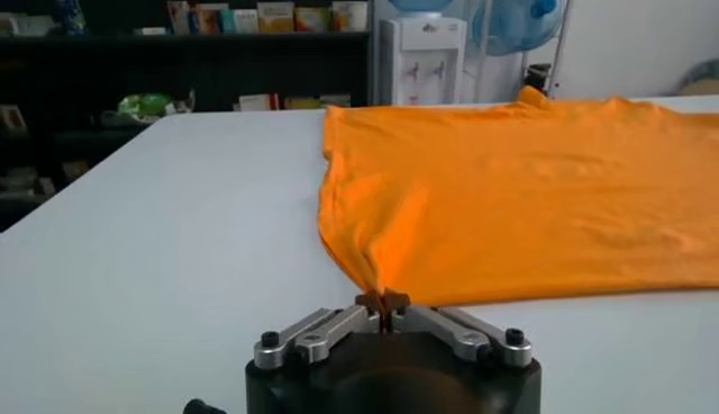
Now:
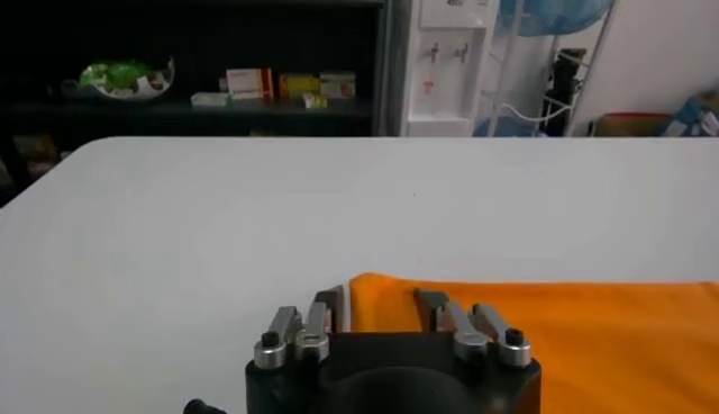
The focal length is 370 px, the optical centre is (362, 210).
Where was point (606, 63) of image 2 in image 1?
[572, 76]
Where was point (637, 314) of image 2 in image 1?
[494, 165]
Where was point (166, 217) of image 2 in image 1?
[225, 144]
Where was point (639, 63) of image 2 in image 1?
[602, 74]
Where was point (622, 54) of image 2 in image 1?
[586, 67]
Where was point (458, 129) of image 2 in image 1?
hidden
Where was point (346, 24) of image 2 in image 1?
[341, 53]
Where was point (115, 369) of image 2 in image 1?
[214, 188]
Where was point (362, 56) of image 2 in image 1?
[356, 80]
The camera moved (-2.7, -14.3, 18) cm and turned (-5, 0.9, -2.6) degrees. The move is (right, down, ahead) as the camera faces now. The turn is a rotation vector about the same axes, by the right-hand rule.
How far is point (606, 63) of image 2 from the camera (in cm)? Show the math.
Match in image 1: (572, 76)
Lens distortion: small
Corrected for the turn = (572, 76) rotated by (5, -0.9, 2.6) degrees = (578, 50)
Disparity in x = 578 - 606 = -28 px
Pixels from centre = 578 - 362 = 216 px
Depth = (focal length × move right - pixels from centre × move ahead) / disparity = (370 × (-2.7) - 216 × 18) / (-28) = (-999 - 3888) / (-28) = -4887 / (-28) = 174.5 cm
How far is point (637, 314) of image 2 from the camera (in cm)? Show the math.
Match in image 1: (494, 165)
Lens distortion: small
Corrected for the turn = (494, 165) rotated by (5, -0.9, 2.6) degrees = (492, 138)
Disparity in y = 138 - 314 = -176 px
Pixels from centre = 138 - 210 = -72 px
Depth = (focal length × move down - pixels from centre × move ahead) / disparity = (370 × (-14.3) - (-72) × 18) / (-176) = (-5291 - (-1296)) / (-176) = -3995 / (-176) = 22.7 cm
